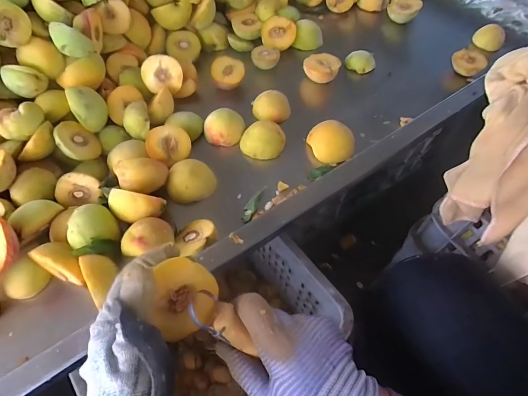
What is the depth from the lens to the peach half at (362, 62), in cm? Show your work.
Edge pixels: (344, 62), (375, 62)
True size across the line of sight: about 5.6 cm
Size in pixels = 375 - 344 = 31 px
Focal length: about 340 px
Depth = focal length * true size / size in pixels = 340 * 5.6 / 31 = 61.4 cm
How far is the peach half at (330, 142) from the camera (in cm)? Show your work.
Edge pixels: (305, 141), (354, 141)
True size across the line of sight: about 7.3 cm
Size in pixels = 354 - 305 = 49 px
Depth = focal length * true size / size in pixels = 340 * 7.3 / 49 = 50.7 cm
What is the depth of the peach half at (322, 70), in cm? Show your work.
Edge pixels: (302, 65), (341, 65)
True size across the line of sight: about 6.6 cm
Size in pixels = 341 - 302 = 39 px
Depth = focal length * true size / size in pixels = 340 * 6.6 / 39 = 57.5 cm
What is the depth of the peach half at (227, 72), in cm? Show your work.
Edge pixels: (210, 72), (245, 72)
True size across the line of sight: about 5.9 cm
Size in pixels = 245 - 210 = 35 px
Depth = focal length * true size / size in pixels = 340 * 5.9 / 35 = 57.3 cm
